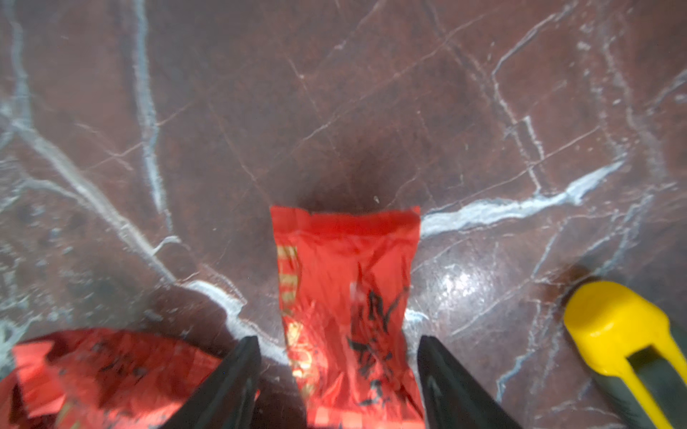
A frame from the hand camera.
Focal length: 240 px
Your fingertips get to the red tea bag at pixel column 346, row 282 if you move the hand 0.003 m right, 0.025 m up and 0.007 m forward.
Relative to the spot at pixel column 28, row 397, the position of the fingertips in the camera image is higher.
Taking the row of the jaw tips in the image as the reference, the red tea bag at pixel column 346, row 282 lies above it.
